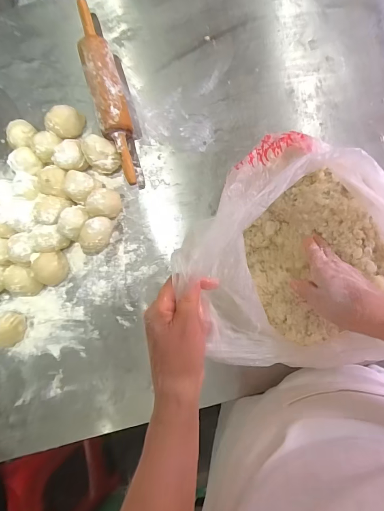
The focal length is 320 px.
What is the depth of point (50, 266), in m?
0.53
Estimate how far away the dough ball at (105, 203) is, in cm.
55.0
